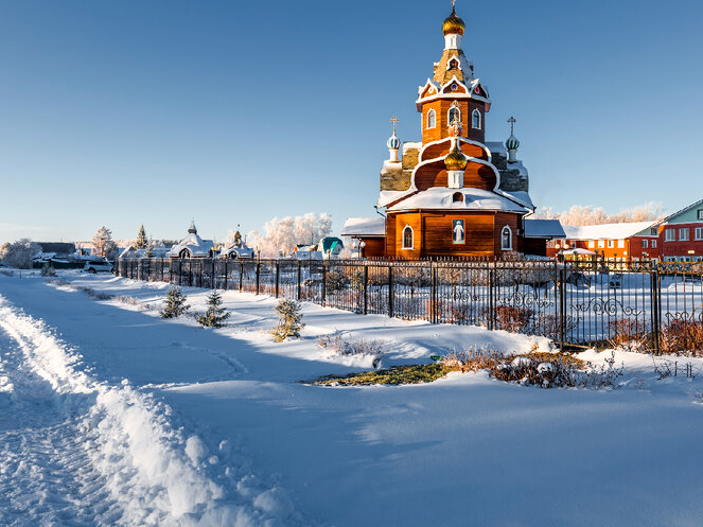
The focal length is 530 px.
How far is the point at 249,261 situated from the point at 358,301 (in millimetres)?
7886

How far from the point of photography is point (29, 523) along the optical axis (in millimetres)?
3896

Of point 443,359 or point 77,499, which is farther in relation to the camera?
point 443,359

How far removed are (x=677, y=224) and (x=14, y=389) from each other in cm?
4820

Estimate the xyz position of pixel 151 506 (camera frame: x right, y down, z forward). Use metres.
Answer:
(-1.29, 1.61, 3.91)

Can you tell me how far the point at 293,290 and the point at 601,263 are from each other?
14.3m

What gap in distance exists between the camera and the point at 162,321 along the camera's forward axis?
15509mm

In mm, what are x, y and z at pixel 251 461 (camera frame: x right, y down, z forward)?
(-692, 1453, 4188)

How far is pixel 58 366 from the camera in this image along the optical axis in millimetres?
8955

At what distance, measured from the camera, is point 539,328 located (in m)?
10.8

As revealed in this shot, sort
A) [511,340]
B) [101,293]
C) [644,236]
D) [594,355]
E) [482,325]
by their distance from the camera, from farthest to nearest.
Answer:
[644,236]
[101,293]
[482,325]
[511,340]
[594,355]

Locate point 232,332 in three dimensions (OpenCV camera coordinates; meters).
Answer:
(-2.62, 1.57, 13.09)

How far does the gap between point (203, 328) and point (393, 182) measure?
23411 millimetres

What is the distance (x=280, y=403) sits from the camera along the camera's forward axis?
19.2 ft

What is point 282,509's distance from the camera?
10.8ft

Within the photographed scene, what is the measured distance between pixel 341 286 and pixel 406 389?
14308 millimetres

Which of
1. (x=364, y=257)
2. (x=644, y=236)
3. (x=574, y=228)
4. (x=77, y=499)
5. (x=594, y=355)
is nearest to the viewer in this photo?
(x=77, y=499)

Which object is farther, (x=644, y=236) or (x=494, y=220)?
(x=644, y=236)

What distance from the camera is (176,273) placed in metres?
33.9

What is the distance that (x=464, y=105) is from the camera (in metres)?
32.9

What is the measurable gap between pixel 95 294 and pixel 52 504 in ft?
80.2

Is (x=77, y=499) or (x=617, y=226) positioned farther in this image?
(x=617, y=226)

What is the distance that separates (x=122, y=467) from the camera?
4.72 metres
